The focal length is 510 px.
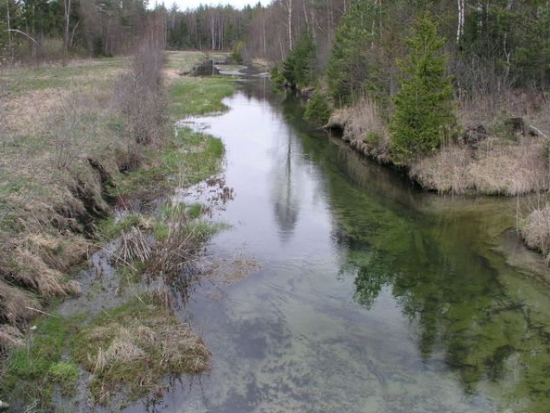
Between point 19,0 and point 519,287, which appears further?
point 19,0

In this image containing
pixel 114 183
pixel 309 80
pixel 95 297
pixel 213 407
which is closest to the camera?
pixel 213 407

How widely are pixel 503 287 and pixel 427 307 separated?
195 centimetres

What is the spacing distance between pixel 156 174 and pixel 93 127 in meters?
2.60

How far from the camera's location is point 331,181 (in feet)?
61.2

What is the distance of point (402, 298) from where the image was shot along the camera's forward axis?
10.3 m

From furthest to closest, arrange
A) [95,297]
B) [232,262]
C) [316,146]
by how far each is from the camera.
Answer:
[316,146] > [232,262] > [95,297]

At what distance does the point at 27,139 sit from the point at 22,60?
2027 cm

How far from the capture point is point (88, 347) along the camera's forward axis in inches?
314

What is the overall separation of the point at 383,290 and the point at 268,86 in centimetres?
4147

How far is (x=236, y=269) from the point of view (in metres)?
11.2

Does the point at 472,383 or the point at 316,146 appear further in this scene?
the point at 316,146

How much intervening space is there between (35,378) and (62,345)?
84 centimetres

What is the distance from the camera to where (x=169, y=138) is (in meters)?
21.2

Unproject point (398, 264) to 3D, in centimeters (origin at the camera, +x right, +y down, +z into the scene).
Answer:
(284, 135, 1180)

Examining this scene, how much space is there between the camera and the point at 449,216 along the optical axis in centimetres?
1487

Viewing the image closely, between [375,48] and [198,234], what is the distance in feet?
49.3

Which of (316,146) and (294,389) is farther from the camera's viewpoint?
(316,146)

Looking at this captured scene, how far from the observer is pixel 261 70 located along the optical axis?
224ft

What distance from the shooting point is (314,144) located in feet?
81.3

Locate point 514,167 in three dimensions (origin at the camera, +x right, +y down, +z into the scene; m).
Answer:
(7.61, -1.24, 16.26)

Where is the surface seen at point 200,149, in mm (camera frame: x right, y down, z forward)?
(-2967, -2263, 20696)

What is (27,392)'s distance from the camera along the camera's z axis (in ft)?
22.7
